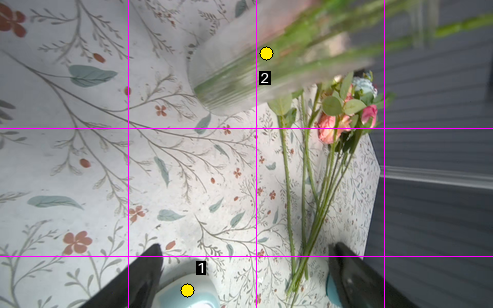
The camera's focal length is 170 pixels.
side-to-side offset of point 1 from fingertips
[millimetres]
63 to the left
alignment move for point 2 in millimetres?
18 to the right / 93 up
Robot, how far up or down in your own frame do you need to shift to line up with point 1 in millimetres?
117 down
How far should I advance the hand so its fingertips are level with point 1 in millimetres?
43
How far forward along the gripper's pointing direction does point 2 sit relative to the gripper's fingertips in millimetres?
93
